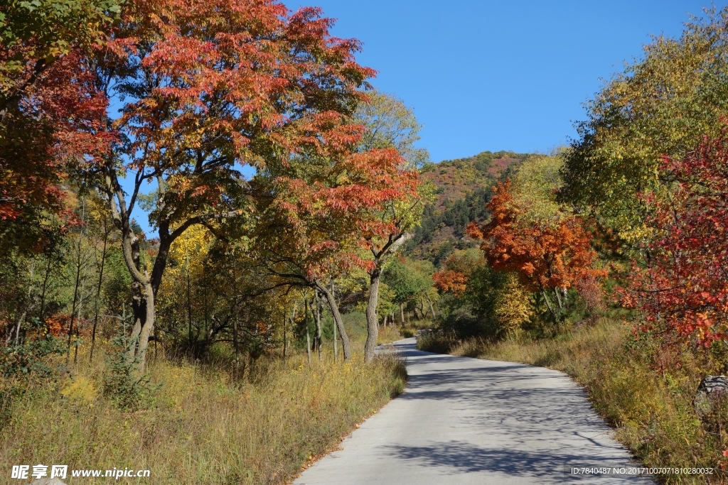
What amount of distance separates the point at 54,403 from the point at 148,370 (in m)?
3.01

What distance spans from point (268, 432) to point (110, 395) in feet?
10.9

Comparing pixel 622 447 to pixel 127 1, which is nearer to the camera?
pixel 622 447

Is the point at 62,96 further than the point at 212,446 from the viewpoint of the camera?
Yes

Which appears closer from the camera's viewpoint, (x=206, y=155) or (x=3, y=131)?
(x=3, y=131)

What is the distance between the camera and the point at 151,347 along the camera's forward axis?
62.3ft

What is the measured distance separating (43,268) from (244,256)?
12.3 m

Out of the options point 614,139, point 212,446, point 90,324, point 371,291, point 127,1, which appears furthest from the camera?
point 90,324

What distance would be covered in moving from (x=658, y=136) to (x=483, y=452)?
381 inches

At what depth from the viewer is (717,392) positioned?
23.3 feet

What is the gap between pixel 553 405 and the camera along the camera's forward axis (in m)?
10.7

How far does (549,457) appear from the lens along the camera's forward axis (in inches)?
270

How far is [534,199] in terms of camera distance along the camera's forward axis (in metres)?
26.5

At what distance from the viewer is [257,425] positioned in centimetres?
782

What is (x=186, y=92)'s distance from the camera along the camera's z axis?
10367 mm

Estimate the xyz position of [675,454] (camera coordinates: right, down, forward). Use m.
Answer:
(3.46, 2.35, 5.96)

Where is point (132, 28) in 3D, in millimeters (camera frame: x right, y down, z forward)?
(-5099, -4715, 11828)

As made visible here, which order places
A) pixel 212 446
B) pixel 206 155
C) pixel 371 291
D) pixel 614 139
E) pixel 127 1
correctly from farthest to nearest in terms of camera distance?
pixel 371 291 > pixel 614 139 > pixel 206 155 > pixel 127 1 > pixel 212 446

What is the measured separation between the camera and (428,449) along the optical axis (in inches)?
307

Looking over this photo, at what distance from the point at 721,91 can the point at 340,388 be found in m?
11.4

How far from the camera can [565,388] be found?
43.2 ft

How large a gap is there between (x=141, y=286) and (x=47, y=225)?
11.7ft

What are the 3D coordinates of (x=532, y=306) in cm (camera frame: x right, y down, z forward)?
(915, 347, 2909)
